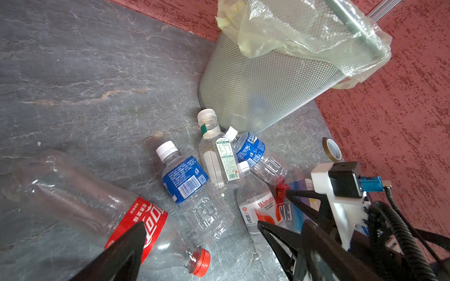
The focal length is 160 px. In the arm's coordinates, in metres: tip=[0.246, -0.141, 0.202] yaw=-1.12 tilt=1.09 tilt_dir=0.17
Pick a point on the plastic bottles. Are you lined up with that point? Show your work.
Plastic bottles: pixel (185, 177)
Spot straight below the gripper: (169, 238)
Offset right in the picture: about 0.009 m
Offset up in the picture: about 0.072 m
Picture right, in the arm's axes = (cos(yaw), sin(yaw)) = (cos(-1.12), sin(-1.12)) = (0.436, -0.900)
Picture up, in the arm's axes = (-sin(yaw), cos(yaw)) = (0.900, 0.436)
Move = offset right * picture right + offset up * picture up = 0.009 * (0.436, -0.900) + 0.072 * (0.900, 0.436) = (0.069, 0.023) m
Target = tip + move = (0.246, -0.141) + (0.069, 0.023) = (0.315, -0.118) m
Length of the move = sqrt(0.069^2 + 0.023^2) = 0.073 m
Lined up (within 0.02 m)? 0.073 >= 0.02, so no
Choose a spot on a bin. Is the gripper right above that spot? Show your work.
Bin: pixel (263, 85)
Spot straight below the gripper: (169, 238)
Offset right in the picture: about 0.096 m
Offset up in the picture: about 0.205 m
Picture right, in the arm's axes = (cos(yaw), sin(yaw)) = (cos(-1.12), sin(-1.12)) = (0.436, -0.900)
Picture up, in the arm's axes = (-sin(yaw), cos(yaw)) = (0.900, 0.436)
Move = offset right * picture right + offset up * picture up = 0.096 * (0.436, -0.900) + 0.205 * (0.900, 0.436) = (0.226, 0.003) m
Target = tip + move = (0.246, -0.141) + (0.226, 0.003) = (0.472, -0.138) m
Length of the move = sqrt(0.226^2 + 0.003^2) = 0.226 m
Lined up (within 0.02 m)? 0.226 >= 0.02, so no
